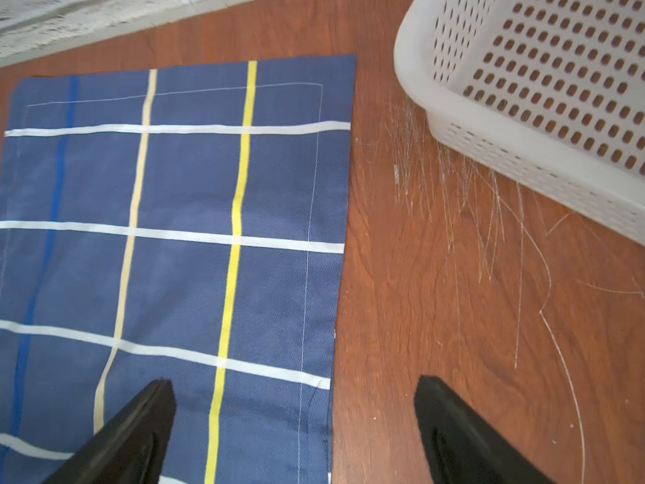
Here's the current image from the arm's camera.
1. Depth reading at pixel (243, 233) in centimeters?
26.8 cm.
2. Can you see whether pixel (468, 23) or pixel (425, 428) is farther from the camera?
Pixel (468, 23).
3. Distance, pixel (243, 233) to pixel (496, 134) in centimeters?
20.5 cm.
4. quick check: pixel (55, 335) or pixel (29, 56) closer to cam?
Pixel (55, 335).
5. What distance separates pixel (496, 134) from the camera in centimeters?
16.3 cm.
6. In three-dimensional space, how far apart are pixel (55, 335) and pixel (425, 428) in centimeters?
35.9 cm.
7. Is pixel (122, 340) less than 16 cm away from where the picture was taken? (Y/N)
N.
